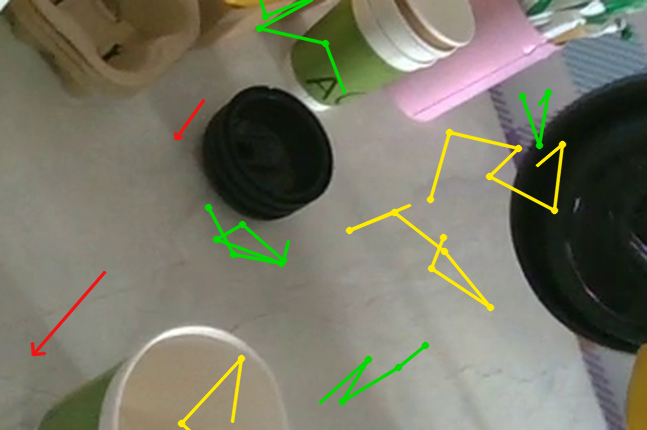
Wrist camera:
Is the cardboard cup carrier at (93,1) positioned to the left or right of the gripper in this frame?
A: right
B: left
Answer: B
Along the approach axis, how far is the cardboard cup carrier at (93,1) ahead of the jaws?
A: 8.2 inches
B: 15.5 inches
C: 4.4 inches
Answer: B
